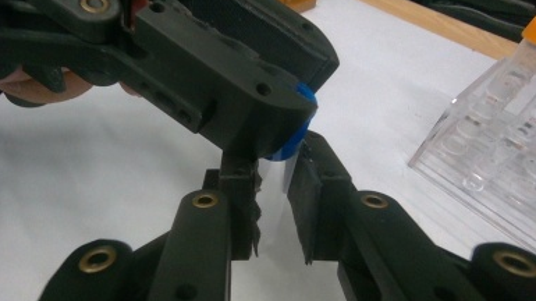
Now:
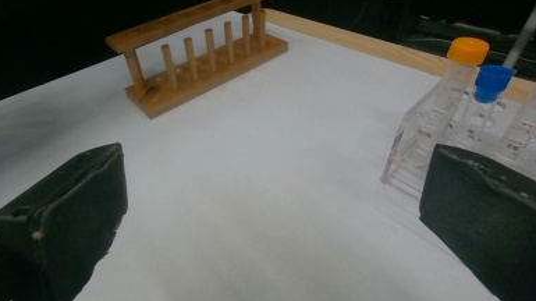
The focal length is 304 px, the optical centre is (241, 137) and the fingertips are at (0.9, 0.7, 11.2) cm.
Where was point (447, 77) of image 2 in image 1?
[511, 59]
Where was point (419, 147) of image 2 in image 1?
[458, 134]
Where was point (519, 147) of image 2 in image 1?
out of view
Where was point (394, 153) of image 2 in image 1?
[431, 138]
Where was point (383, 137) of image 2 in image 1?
[413, 116]
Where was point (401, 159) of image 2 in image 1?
[434, 145]
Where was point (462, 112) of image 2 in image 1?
[526, 103]
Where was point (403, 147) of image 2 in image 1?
[441, 132]
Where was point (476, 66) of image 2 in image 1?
out of view
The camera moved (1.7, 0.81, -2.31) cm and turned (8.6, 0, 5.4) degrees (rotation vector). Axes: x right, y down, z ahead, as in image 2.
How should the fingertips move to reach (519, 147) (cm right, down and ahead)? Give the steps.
In image 1: out of view, so can't triangulate
Estimated depth: about 19.6 cm
Right of the camera: about 18.1 cm
Down from the camera: about 0.6 cm
From the fingertips = (right, down, depth) - fingertips = (18.1, 0.6, 19.6) - (0.9, 0.7, 11.2) = (17.2, -0.1, 8.4) cm
If I closed now, would that point be between the fingertips? no
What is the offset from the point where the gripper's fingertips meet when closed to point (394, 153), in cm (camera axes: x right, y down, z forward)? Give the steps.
In image 1: (431, 138)
Lens distortion: small
With the camera's turn undone = (431, 138) rotated by (-8.6, 0, -5.4) degrees = (434, 166)
Disparity in x = 434 - 394 = 40 px
Pixels from centre = 434 - 241 = 193 px
Depth = (focal length * move right - pixels from centre * move ahead) / disparity = (304 * 1.7 - 193 * (-2.31)) / 40 = (516.8 - (-445.83)) / 40 = 962.63 / 40 = 24.1 cm
Right of the camera = (x - centre x) * depth / focal length = (394 - 241) * 24.1 / 304 = 12.1 cm
Down from the camera = (y - centre y) * depth / focal length = (153 - 137) * 24.1 / 304 = 1.3 cm
From the fingertips = (right, down, depth) - fingertips = (12.1, 1.3, 24.1) - (0.9, 0.7, 11.2) = (11.2, 0.6, 12.9) cm
If I closed now, would that point be between the fingertips? no
